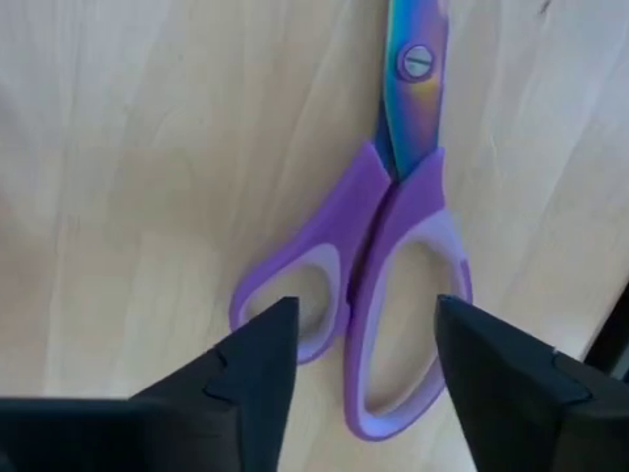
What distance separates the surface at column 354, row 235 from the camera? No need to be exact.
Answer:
124 mm.
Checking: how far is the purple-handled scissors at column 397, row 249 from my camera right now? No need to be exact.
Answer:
127 mm.
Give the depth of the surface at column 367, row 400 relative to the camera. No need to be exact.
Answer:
149 mm.
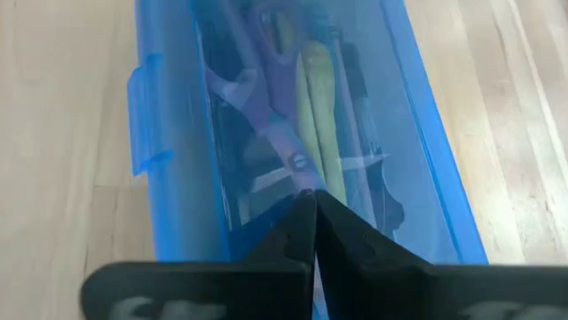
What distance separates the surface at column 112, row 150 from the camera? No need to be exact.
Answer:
134 mm.
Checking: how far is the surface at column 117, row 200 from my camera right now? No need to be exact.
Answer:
129 mm.
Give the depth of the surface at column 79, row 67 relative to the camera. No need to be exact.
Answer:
137 mm.
